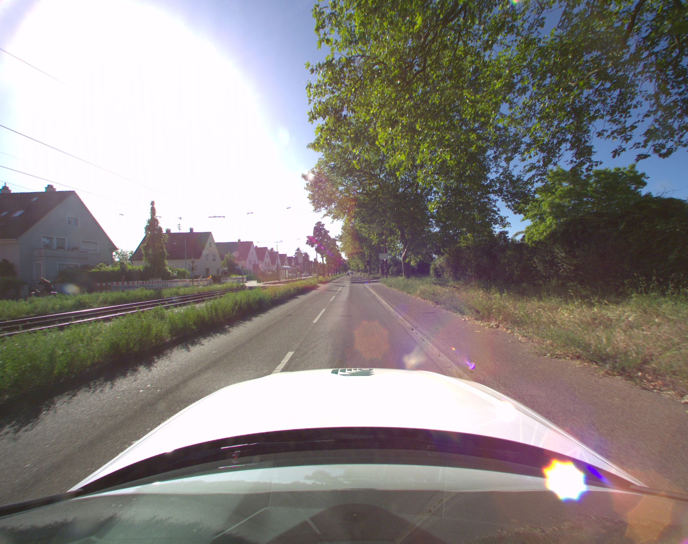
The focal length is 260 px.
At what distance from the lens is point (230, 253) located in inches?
2735

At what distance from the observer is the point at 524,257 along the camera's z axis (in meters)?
15.6

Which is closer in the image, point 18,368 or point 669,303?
point 18,368

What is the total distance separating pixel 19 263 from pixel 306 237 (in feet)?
107

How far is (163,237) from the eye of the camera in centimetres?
3259

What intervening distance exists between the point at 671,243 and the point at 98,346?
14.9 metres

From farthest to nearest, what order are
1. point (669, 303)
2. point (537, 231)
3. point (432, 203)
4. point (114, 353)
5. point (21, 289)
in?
point (537, 231) > point (21, 289) > point (432, 203) > point (669, 303) > point (114, 353)

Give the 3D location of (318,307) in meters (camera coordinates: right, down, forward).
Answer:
(-1.34, 1.61, 11.34)

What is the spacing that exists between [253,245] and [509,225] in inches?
2888

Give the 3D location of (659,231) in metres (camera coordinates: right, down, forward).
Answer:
(9.92, -1.23, 8.21)

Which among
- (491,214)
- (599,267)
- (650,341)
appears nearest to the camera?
(650,341)

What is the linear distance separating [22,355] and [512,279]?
19066 mm

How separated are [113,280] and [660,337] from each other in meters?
35.8

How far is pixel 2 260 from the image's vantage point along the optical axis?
78.2 ft

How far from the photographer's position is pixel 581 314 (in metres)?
4.84

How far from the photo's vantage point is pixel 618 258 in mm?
9557

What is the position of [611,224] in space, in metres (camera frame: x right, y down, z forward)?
(10.34, -1.77, 10.12)

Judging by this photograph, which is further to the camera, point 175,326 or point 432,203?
point 432,203

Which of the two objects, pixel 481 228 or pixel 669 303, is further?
pixel 481 228

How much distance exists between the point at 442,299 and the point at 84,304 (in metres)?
16.9

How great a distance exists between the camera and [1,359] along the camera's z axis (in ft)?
10.3

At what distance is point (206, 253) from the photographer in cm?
5501

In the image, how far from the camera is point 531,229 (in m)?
37.2
